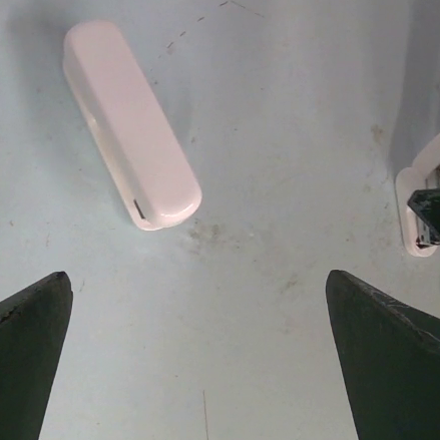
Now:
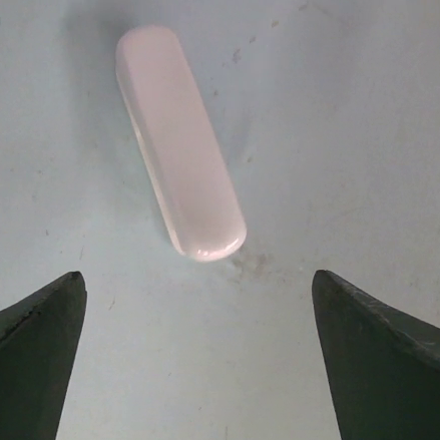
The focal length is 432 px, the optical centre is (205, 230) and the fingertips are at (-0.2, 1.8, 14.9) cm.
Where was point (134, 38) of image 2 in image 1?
[81, 32]
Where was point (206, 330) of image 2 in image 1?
[174, 300]
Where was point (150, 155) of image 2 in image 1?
[108, 141]
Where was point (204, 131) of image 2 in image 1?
[154, 110]
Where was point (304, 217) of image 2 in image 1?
[248, 188]
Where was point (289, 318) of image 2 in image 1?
[246, 281]
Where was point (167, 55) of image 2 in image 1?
[114, 46]
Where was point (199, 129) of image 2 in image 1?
[150, 108]
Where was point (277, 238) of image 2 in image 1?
[226, 209]
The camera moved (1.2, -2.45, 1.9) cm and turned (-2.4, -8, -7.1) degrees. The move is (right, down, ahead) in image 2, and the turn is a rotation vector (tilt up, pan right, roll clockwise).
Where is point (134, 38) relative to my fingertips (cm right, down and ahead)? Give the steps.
Same point in image 1: (81, 32)
Lens distortion: small
Corrected for the turn = (81, 32) rotated by (2.4, 8, 7.1) degrees = (168, 5)
Disparity in x = 168 - 134 = 34 px
Pixels from centre = 168 - 205 = -37 px
Depth = (focal length × move right - pixels from centre × move ahead) / disparity = (432 × 1.2 - (-37) × 1.9) / 34 = (518.4 - (-70.3)) / 34 = 588.7 / 34 = 17.3 cm
Right of the camera = (x - centre x) × depth / focal length = (134 - 205) × 17.3 / 432 = -2.8 cm
Down from the camera = (y - centre y) × depth / focal length = (38 - 230) × 17.3 / 432 = -7.7 cm
From the fingertips = (right, down, depth) - fingertips = (-2.8, -7.7, 17.3) - (-0.2, 1.8, 14.9) = (-2.6, -9.5, 2.4) cm
Between the fingers? no
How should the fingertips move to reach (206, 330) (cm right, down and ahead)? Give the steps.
Same point in image 1: (174, 300)
Lens distortion: small
Corrected for the turn = (174, 300) rotated by (2.4, 8, 7.1) degrees = (227, 281)
Disparity in y = 281 - 330 = -49 px
Pixels from centre = 281 - 230 = 51 px
Depth = (focal length × move down - pixels from centre × move ahead) / disparity = (432 × (-2.45) - 51 × 1.9) / (-49) = (-1058.4 - 96.9) / (-49) = -1155.3 / (-49) = 23.6 cm
Right of the camera = (x - centre x) × depth / focal length = (206 - 205) × 23.6 / 432 = 0.1 cm
Down from the camera = (y - centre y) × depth / focal length = (330 - 230) × 23.6 / 432 = 5.5 cm
From the fingertips = (right, down, depth) - fingertips = (0.1, 5.5, 23.6) - (-0.2, 1.8, 14.9) = (0.3, 3.7, 8.7) cm
Between the fingers? no
